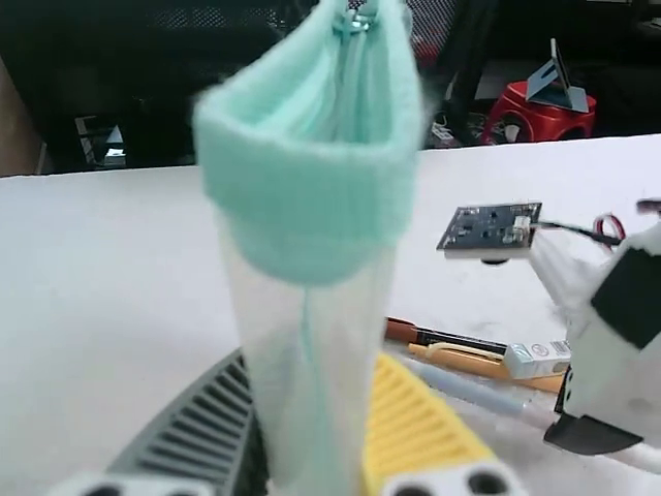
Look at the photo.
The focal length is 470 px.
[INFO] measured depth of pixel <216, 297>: 0.337 m.
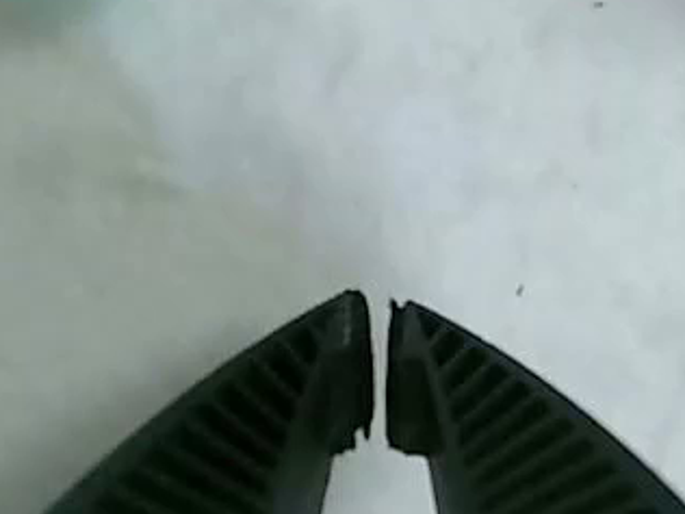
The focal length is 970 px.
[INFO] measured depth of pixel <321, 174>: 0.151 m.
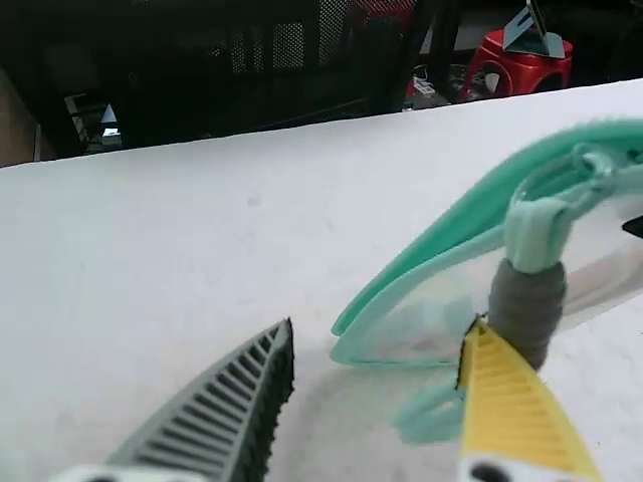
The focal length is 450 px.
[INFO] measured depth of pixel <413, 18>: 0.628 m.
